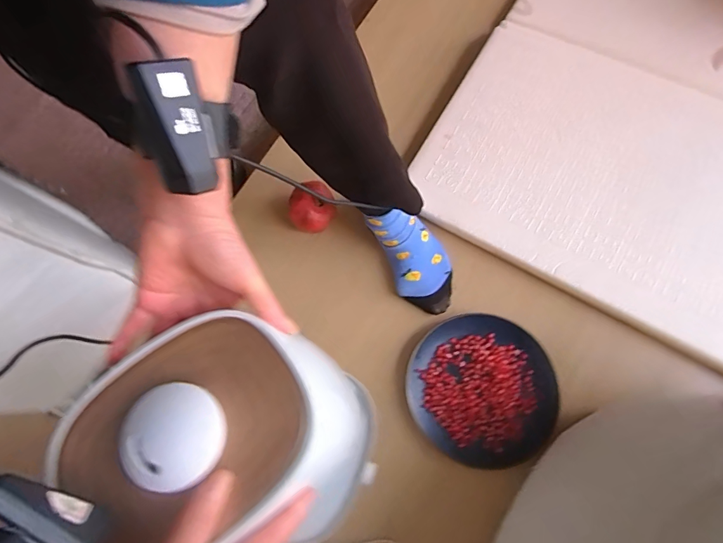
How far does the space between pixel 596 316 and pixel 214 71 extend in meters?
0.610

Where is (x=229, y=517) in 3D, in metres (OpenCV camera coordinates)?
(-0.079, 0.148, 0.245)

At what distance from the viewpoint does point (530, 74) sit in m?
0.707

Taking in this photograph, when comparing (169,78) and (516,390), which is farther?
(516,390)

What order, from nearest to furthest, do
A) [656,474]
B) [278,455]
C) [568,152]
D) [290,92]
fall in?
[278,455]
[290,92]
[656,474]
[568,152]

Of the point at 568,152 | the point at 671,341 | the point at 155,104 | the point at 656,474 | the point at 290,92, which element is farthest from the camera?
the point at 568,152

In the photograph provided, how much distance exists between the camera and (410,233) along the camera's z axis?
0.620 m

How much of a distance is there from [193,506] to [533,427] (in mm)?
472

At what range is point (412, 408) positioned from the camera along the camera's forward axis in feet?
1.906

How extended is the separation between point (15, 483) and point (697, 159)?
2.964ft

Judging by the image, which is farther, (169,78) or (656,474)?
(656,474)

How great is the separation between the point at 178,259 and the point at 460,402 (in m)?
0.446

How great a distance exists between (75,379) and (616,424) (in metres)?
0.763

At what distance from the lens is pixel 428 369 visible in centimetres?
60.0

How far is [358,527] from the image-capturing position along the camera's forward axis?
0.543 meters

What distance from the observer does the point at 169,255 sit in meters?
0.283

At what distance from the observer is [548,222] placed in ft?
2.080

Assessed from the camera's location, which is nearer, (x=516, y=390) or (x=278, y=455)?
(x=278, y=455)

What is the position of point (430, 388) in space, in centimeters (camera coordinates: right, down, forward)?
(10.1, 17.0, 59.2)

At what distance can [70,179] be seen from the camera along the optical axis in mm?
1005

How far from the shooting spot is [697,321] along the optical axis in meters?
0.588

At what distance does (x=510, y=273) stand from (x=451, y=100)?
314mm

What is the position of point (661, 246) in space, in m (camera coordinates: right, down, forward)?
(0.461, -0.039, 0.626)
